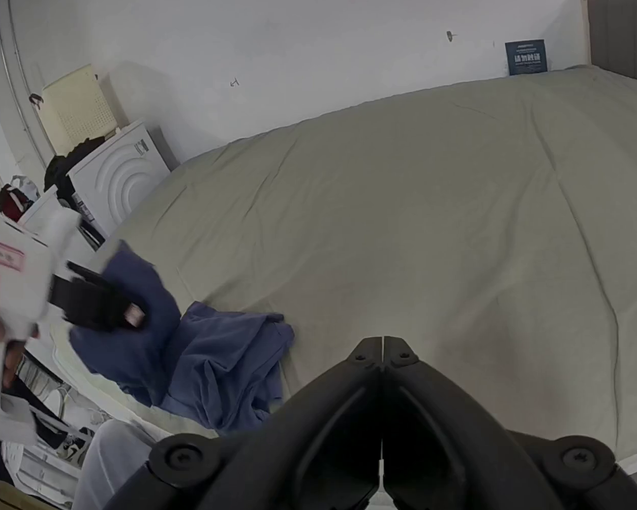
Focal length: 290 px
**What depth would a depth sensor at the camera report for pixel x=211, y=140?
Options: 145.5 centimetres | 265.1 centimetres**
145.5 centimetres

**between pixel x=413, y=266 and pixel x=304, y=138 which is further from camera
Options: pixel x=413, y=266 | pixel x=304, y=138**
pixel x=304, y=138

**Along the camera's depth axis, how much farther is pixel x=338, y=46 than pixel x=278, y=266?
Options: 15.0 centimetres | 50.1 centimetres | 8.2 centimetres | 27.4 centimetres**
50.1 centimetres

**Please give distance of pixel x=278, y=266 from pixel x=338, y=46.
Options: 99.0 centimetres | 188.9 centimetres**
99.0 centimetres

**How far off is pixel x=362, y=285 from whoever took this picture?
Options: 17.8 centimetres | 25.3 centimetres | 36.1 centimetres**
36.1 centimetres

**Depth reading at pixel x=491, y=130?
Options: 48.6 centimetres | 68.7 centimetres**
48.6 centimetres

